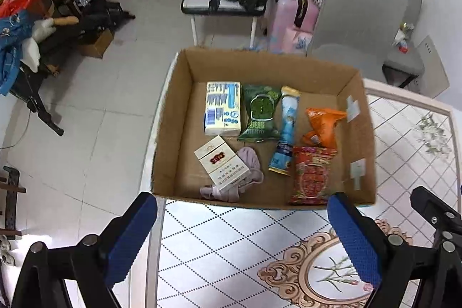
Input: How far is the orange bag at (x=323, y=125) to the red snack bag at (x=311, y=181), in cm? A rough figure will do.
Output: 10cm.
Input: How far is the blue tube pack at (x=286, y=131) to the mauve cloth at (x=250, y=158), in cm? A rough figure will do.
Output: 9cm.
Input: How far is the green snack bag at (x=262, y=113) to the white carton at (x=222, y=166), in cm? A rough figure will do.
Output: 12cm.
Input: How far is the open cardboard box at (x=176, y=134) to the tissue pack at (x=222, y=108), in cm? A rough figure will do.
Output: 10cm.
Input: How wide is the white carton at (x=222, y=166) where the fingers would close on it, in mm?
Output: 58mm.
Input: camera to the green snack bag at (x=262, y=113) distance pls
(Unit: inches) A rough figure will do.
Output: 15in.
